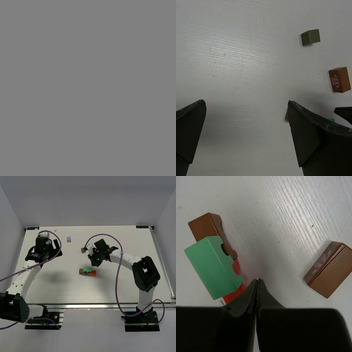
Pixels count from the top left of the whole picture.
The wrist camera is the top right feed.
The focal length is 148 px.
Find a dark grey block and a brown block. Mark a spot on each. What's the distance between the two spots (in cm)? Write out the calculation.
Dark grey block: pixel (310, 37), depth ~ 33.0 cm
Brown block: pixel (339, 80), depth ~ 35.9 cm
Gap across the image ~ 12.7 cm
Depth gap = 35.9 - 33.0 = 2.9 cm
Straight-line distance = sqrt(gap across the image**2 + depth gap**2) = sqrt(12.7**2 + 2.9**2) = 13.0 cm
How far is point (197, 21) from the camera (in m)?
0.30
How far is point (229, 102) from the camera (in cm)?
32.2
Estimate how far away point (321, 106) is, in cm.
38.4
